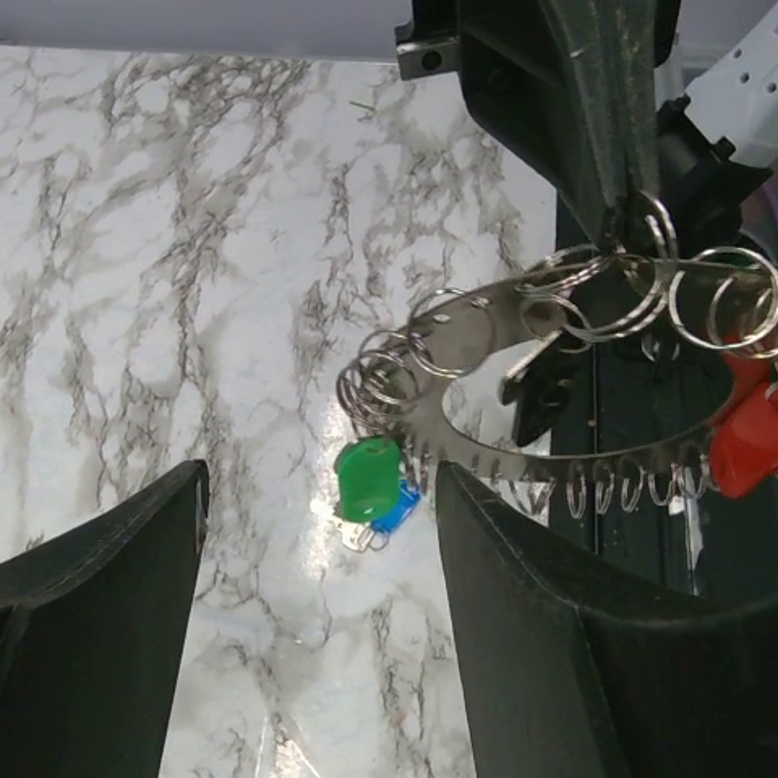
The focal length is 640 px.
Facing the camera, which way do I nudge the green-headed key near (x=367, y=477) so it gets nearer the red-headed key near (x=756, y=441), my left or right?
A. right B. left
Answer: B.
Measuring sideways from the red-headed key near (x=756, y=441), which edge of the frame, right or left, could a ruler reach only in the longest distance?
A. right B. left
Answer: B.
